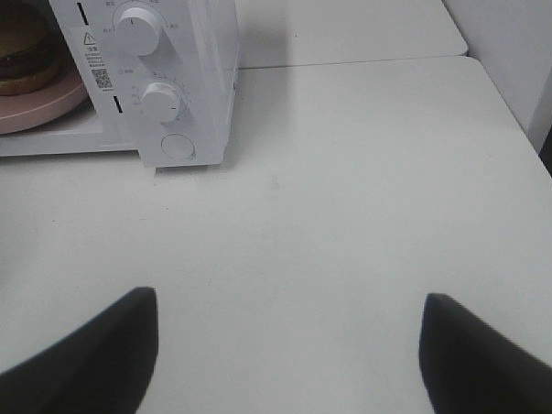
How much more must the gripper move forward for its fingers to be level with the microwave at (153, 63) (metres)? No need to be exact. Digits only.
0.35
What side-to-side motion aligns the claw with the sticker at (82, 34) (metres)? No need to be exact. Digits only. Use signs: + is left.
+0.18
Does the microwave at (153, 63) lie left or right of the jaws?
left
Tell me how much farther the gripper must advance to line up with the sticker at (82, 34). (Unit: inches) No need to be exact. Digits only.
13
